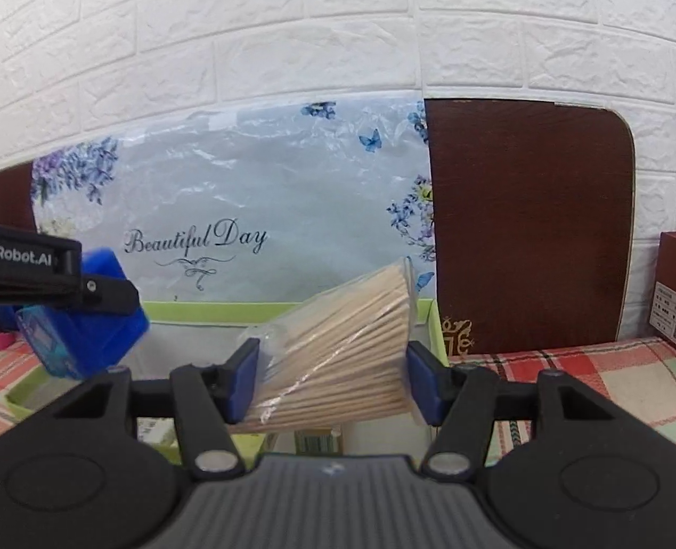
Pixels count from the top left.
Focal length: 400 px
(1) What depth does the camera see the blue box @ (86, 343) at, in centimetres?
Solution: It's 16.0 centimetres away.
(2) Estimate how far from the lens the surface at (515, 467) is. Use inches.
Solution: The camera is 2.1 inches from the surface at (515, 467).
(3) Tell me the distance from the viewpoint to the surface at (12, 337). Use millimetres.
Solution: Close to 447 millimetres.
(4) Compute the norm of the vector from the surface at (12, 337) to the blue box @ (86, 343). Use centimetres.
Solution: The distance is about 47.7 centimetres.
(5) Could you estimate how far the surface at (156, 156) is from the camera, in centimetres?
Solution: Close to 35.8 centimetres.
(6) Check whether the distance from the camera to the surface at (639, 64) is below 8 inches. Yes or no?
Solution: No.
